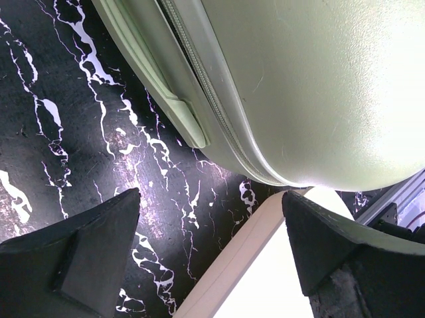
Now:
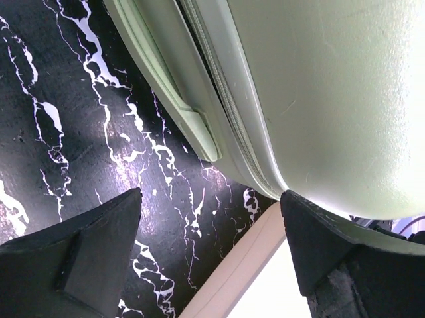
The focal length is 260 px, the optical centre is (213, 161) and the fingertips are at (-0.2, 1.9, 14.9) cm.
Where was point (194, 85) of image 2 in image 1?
[178, 74]
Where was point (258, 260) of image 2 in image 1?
[253, 247]
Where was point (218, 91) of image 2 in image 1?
[197, 76]
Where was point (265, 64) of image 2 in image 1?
[234, 45]
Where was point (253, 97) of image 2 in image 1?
[228, 79]
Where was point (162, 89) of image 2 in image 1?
[149, 80]
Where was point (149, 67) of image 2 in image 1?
[136, 60]
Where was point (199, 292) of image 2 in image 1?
[198, 283]
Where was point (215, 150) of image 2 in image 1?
[203, 137]
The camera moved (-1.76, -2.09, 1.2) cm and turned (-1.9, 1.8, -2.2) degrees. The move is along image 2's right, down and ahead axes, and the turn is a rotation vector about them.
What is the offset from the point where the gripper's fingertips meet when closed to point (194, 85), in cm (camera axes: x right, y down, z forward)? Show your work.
Same point in image 1: (178, 74)
Lens distortion: small
With the camera's turn undone = (178, 74) rotated by (1.9, -1.8, 2.2) degrees = (173, 62)
Shift in y = 62 - 85 = -23 px
Pixels from centre = 62 - 161 = -99 px
Depth = (focal length · move down - pixels from centre · move ahead) / shift = (260 · (-2.09) - (-99) · 1.2) / (-23) = (-543.4 - (-118.8)) / (-23) = -424.6 / (-23) = 18.5 cm
Right of the camera = (x - centre x) · depth / focal length = (194 - 213) · 18.5 / 260 = -1.4 cm
Down from the camera = (y - centre y) · depth / focal length = (85 - 161) · 18.5 / 260 = -5.4 cm
Offset = (right, down, depth) - fingertips = (-1.4, -5.4, 18.5) - (-0.2, 1.9, 14.9) = (-1.2, -7.3, 3.6) cm
Would the fingertips close on that exact spot? no
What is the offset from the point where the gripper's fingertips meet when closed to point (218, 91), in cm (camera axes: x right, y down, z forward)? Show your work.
Same point in image 1: (197, 76)
Lens distortion: small
With the camera's turn undone = (197, 76) rotated by (1.9, -1.8, 2.2) degrees = (192, 65)
Shift in x = 192 - 218 = -26 px
Pixels from centre = 192 - 213 = -21 px
Depth = (focal length · move right - pixels from centre · move ahead) / shift = (260 · (-1.76) - (-21) · 1.2) / (-26) = (-457.6 - (-25.2)) / (-26) = -432.4 / (-26) = 16.6 cm
Right of the camera = (x - centre x) · depth / focal length = (218 - 213) · 16.6 / 260 = 0.3 cm
Down from the camera = (y - centre y) · depth / focal length = (91 - 161) · 16.6 / 260 = -4.5 cm
Offset = (right, down, depth) - fingertips = (0.3, -4.5, 16.6) - (-0.2, 1.9, 14.9) = (0.5, -6.4, 1.7) cm
Would the fingertips close on that exact spot? no
